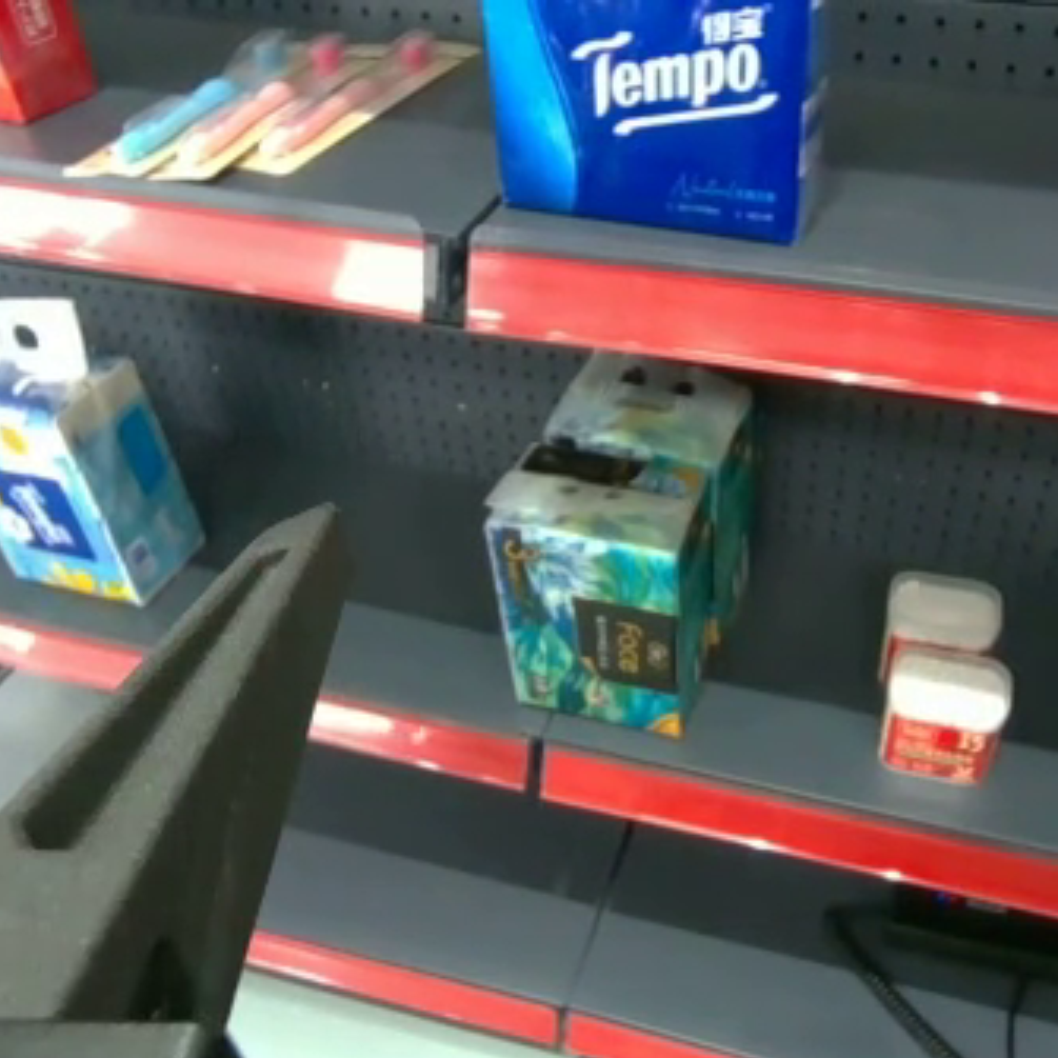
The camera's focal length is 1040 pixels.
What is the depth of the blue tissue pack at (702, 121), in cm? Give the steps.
Real size ≈ 15.6 cm
Opposite edges: (497, 121), (819, 121)
Size in the image = 819 - 497 = 322 px
Depth = focal length × real size / size in the image = 1040 × 15.6 / 322 = 50.4 cm
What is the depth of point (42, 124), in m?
0.601
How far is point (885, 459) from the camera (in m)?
0.842
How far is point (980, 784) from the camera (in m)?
0.738
